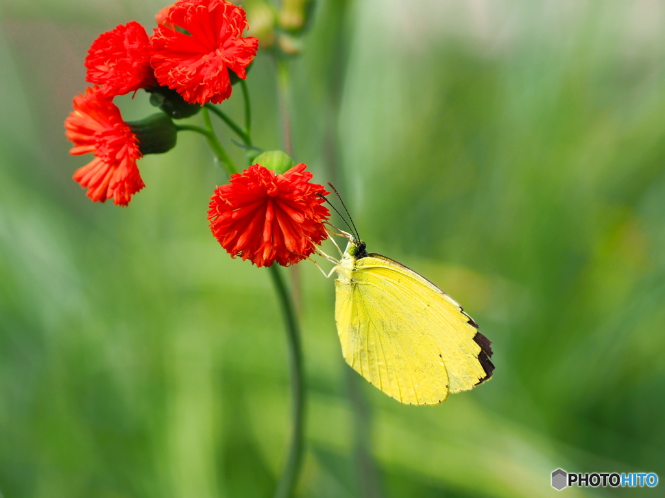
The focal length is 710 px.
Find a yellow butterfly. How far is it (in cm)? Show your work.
Location: (406, 329)
Edge pixels: (322, 253), (467, 389)
Size in pixels = √((467 - 322)² + (389 - 253)²) = 199 px
Real size ≈ 2.4 cm
Depth = focal length × real size / size in pixels = 710 × 2.4 / 199 = 8.6 cm
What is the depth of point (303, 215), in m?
0.07
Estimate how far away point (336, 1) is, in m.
0.09
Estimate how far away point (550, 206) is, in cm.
12.5
